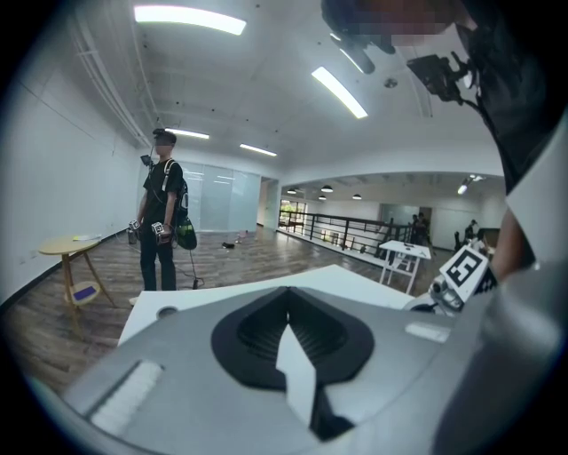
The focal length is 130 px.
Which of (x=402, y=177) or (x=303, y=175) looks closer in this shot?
(x=402, y=177)

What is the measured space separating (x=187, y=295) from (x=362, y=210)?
4845 millimetres

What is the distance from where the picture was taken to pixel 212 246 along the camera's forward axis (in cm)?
283.6

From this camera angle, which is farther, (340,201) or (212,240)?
(340,201)

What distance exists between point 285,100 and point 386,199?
12.911ft

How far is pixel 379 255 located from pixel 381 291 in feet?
11.064

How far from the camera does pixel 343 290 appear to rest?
1.554 ft

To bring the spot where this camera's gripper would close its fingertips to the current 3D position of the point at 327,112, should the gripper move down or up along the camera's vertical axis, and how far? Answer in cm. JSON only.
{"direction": "up", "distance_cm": 274.0}

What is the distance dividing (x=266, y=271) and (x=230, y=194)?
3.334 m

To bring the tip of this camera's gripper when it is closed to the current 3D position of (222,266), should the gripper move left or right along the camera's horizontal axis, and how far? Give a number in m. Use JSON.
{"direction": "left", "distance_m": 1.020}

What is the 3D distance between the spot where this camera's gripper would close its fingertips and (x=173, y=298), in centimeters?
39.6

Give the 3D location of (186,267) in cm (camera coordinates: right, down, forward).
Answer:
(-147.7, 64.6, 173.6)

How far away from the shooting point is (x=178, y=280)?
1.399 meters

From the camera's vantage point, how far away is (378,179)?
11.626 feet

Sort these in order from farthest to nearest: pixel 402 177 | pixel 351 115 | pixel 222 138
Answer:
pixel 222 138 > pixel 402 177 > pixel 351 115

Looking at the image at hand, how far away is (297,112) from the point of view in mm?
2794

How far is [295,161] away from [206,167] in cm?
312.8

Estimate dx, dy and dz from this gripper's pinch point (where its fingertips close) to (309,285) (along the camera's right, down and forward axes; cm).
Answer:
(8.7, 18.1, 38.3)

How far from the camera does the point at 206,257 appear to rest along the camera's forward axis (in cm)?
224.4

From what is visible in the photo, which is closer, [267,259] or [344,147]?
[267,259]

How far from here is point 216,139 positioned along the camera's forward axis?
148.77 inches

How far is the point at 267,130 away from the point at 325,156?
77.24 inches

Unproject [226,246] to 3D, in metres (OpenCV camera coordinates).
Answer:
(-1.321, 0.489, 2.926)

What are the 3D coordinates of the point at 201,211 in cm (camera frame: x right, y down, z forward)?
(-264.6, -45.2, 392.5)

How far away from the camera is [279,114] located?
2940mm

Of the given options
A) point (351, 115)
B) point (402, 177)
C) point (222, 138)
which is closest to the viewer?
point (351, 115)

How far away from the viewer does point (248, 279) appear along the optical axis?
175.7 centimetres
